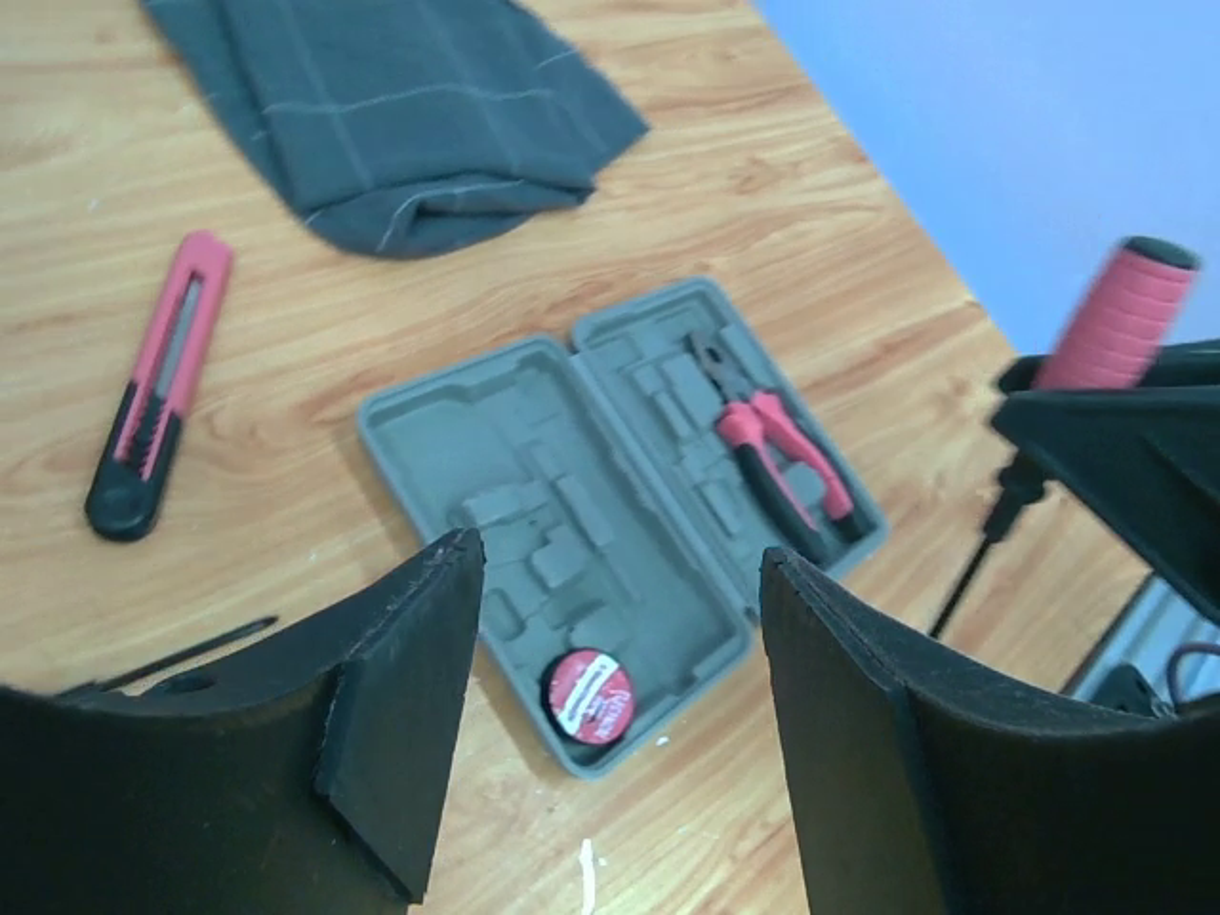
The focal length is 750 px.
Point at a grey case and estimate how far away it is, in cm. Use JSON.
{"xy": [599, 485], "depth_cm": 40.0}
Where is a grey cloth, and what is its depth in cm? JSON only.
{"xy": [412, 124], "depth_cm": 42.3}
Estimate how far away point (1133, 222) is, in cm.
58.5
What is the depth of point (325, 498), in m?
0.343
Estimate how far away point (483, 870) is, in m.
0.306
